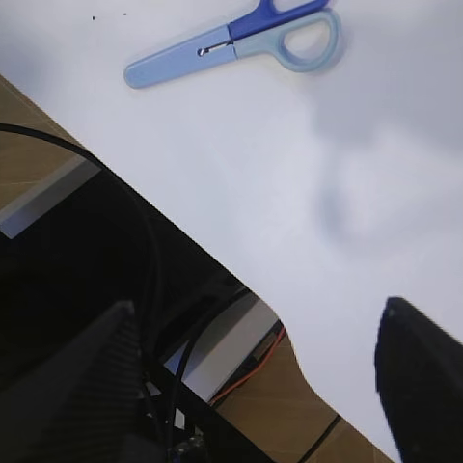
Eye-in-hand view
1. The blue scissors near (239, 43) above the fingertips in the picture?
yes
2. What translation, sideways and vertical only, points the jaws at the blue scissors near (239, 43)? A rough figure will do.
0 inches left, then 2 inches up
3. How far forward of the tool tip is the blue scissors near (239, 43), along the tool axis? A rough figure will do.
roughly 6 inches
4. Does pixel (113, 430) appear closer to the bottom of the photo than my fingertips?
yes
